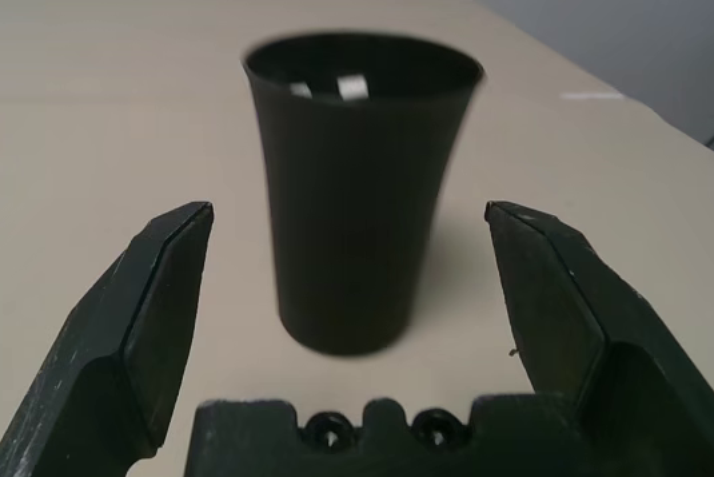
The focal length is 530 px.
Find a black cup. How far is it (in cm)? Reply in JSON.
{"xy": [358, 189], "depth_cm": 17.5}
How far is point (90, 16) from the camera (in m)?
0.724
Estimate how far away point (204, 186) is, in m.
0.335
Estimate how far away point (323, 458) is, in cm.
5.7
